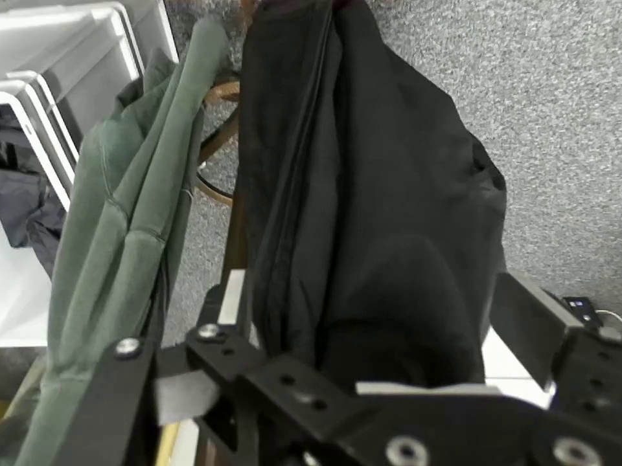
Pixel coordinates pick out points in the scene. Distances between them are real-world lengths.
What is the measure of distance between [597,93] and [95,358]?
5.012 feet

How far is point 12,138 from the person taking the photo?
807 millimetres

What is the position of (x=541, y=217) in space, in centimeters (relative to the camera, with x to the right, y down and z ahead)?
(84.6, -5.6, 169.0)

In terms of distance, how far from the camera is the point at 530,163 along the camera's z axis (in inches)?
60.24

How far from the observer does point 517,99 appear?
138.1cm

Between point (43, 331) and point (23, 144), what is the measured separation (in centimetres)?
44.3

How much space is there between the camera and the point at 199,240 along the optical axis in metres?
1.75

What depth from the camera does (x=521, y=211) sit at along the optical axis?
5.467ft

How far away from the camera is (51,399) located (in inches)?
14.14

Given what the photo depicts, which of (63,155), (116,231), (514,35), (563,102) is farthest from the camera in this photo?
(563,102)

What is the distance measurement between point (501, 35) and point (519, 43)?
6.1cm

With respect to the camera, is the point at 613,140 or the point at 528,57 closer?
the point at 528,57

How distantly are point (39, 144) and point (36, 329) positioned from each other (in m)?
0.57

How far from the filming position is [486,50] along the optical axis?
1.28 m

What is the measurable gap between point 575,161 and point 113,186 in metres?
1.52

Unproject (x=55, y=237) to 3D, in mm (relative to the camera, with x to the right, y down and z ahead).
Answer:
(-598, 10, 1001)

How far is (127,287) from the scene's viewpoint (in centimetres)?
42.0

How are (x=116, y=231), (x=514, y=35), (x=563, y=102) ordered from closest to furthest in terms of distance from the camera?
(x=116, y=231)
(x=514, y=35)
(x=563, y=102)

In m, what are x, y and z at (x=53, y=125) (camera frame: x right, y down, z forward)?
(-0.397, -0.167, 0.659)

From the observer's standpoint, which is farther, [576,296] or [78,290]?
[576,296]

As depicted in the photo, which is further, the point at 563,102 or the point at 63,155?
the point at 563,102

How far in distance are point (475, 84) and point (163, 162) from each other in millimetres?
1143

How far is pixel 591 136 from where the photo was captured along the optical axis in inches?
57.82
